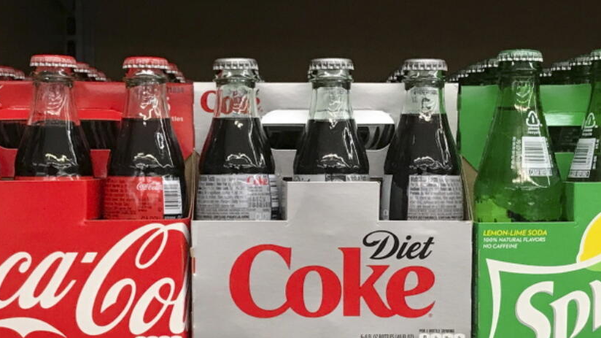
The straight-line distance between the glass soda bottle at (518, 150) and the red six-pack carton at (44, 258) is 30 cm.
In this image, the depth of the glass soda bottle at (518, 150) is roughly 55 cm.
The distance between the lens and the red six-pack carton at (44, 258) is 51 cm.
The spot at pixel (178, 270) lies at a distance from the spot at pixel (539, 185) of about 23 cm.
